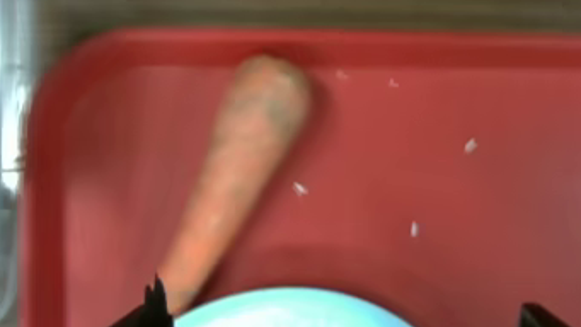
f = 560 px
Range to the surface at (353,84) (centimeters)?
26.4 cm.
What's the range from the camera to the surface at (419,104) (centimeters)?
26.6 cm.
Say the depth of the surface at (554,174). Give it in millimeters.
270 mm.
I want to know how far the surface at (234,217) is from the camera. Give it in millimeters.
242 mm.
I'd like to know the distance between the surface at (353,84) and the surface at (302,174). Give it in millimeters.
50 mm.
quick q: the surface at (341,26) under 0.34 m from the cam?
Yep.
